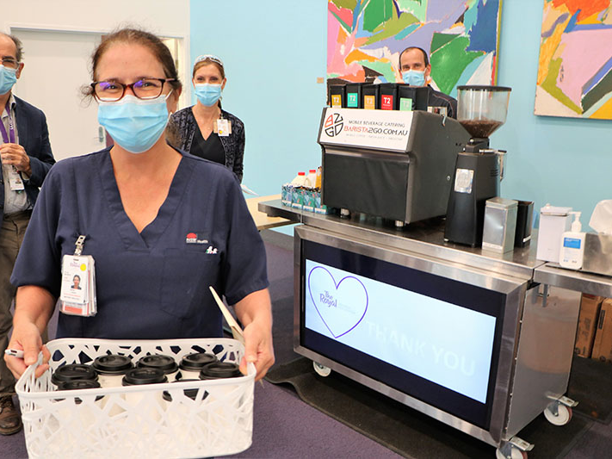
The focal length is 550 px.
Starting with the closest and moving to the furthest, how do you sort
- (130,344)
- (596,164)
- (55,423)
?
1. (55,423)
2. (130,344)
3. (596,164)

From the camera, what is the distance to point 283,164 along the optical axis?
5.62 meters

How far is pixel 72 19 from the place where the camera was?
584 cm

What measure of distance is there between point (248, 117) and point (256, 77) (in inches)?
17.8

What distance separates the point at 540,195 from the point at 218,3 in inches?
168

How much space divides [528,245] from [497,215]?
0.25 metres

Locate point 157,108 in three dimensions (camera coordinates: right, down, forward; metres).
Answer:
(-0.35, -0.28, 1.28)

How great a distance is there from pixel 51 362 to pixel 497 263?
154cm

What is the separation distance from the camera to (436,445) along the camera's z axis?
7.65ft

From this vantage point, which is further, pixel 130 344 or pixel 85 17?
pixel 85 17

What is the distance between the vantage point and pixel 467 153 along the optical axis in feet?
7.08

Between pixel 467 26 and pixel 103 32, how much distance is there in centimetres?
416

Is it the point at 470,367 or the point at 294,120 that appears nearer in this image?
the point at 470,367

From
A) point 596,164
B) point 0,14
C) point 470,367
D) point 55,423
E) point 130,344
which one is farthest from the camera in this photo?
point 0,14

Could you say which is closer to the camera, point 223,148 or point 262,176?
point 223,148

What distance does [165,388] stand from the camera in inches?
35.3

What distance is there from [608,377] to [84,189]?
2902mm

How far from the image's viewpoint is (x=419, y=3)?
4.07 m

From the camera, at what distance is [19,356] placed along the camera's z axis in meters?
1.01

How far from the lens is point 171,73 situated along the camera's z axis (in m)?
1.30

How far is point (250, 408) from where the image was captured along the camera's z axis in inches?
37.5

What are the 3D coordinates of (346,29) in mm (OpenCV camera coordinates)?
(342, -1691, 4669)

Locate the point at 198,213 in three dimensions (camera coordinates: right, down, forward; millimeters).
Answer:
(-245, -35, 1245)
